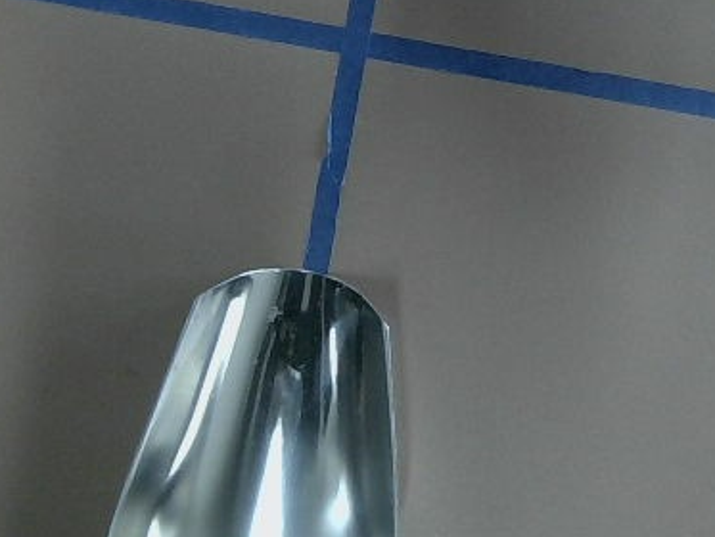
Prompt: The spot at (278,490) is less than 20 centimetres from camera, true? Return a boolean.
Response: false

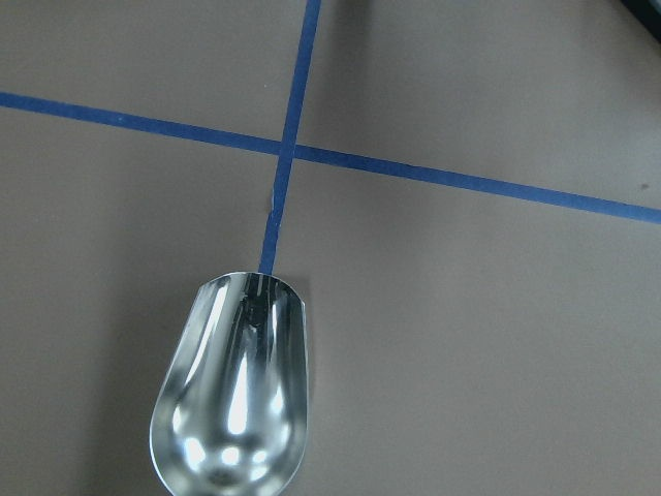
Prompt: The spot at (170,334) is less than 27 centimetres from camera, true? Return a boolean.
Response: false

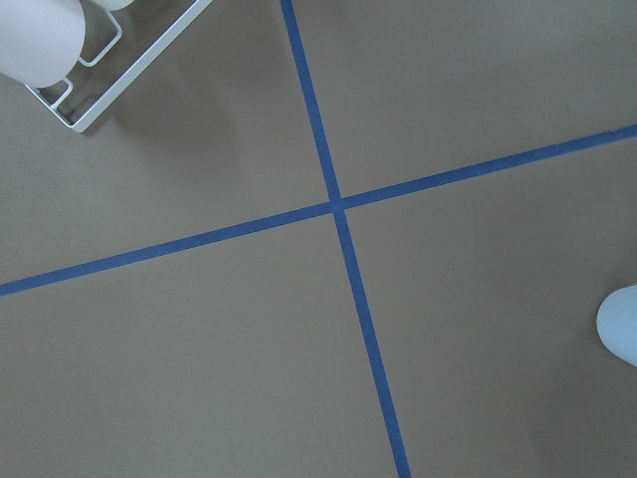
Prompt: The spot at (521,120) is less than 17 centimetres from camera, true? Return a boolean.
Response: false

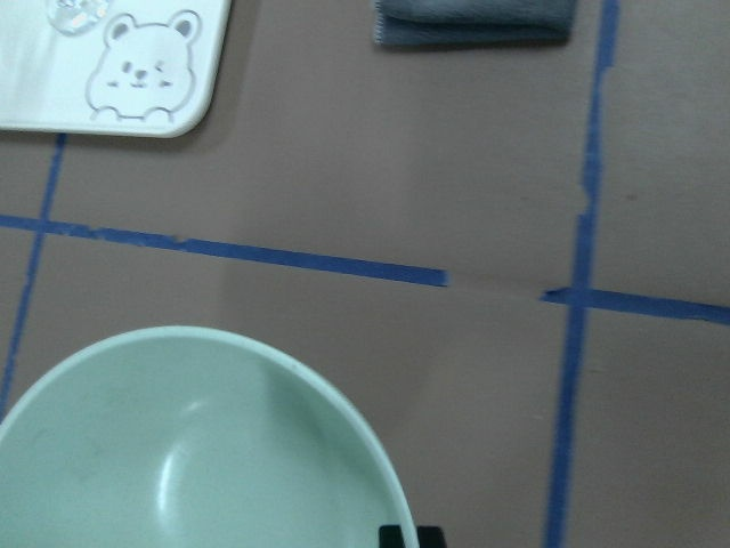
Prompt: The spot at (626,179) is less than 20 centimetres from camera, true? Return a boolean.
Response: false

